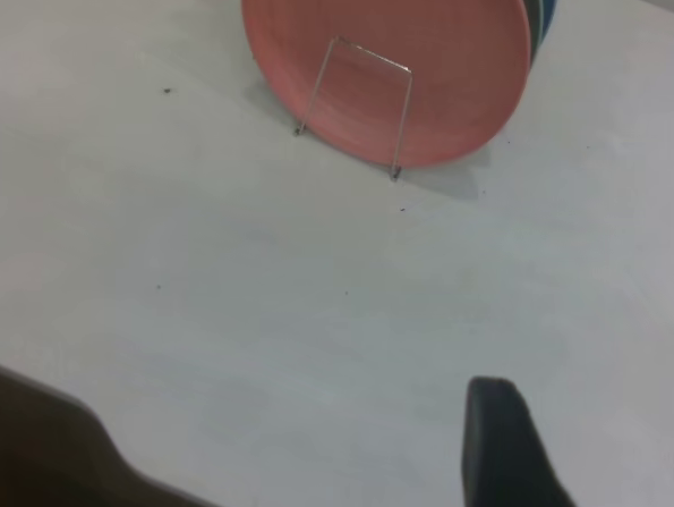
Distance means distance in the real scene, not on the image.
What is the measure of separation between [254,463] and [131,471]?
7.0 centimetres

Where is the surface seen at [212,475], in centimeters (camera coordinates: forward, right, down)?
(40.3, -7.3, 13.0)

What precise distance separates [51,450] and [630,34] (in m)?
0.60

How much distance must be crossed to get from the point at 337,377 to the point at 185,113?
0.24 metres

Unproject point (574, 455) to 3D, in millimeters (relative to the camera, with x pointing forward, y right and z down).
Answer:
(443, 151, 128)

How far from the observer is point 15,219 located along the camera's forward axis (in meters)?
0.47

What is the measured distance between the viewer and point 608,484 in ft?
1.43

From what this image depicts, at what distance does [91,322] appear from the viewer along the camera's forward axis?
438mm

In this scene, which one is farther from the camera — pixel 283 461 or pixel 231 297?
pixel 231 297

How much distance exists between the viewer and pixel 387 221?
512 mm

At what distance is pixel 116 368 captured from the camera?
1.396 ft

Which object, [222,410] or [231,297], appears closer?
[222,410]

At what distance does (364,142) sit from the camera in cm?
53.7

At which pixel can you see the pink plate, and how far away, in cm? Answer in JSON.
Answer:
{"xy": [425, 47], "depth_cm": 48.7}

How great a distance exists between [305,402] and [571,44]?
0.42m

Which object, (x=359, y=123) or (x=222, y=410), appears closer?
(x=222, y=410)

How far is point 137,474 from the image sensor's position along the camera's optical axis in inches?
15.63

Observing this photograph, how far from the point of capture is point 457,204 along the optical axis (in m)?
0.53
